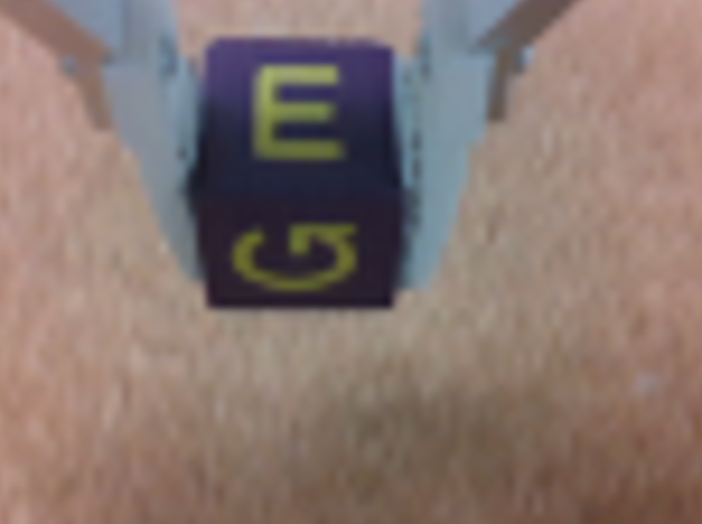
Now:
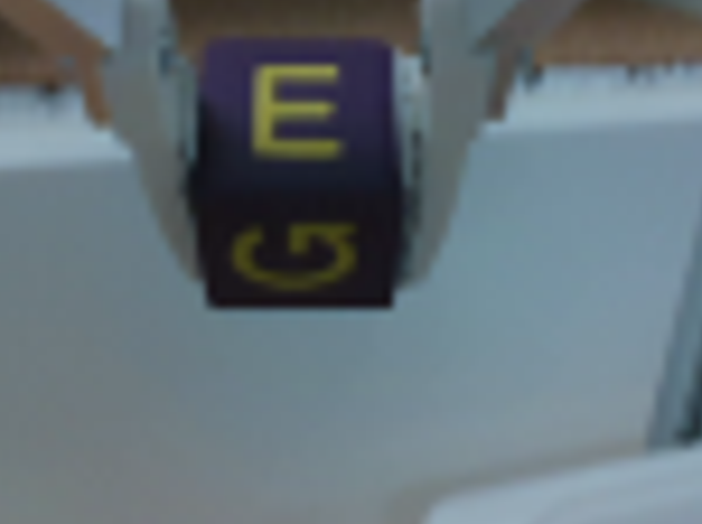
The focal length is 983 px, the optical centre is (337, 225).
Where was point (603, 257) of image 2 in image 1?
out of view
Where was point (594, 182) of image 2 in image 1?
out of view
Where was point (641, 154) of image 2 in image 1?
out of view
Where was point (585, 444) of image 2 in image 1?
out of view
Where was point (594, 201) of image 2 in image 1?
out of view
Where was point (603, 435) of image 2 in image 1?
out of view
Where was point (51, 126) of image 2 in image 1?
out of view
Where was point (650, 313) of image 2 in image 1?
out of view
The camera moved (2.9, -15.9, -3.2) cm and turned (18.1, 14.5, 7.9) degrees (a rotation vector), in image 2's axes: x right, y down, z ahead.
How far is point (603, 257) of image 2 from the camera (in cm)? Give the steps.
In image 1: out of view, so can't triangulate
Depth by eye ≈ 45.2 cm
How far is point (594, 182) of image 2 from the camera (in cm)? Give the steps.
In image 1: out of view, so can't triangulate
Depth by eye ≈ 43.6 cm
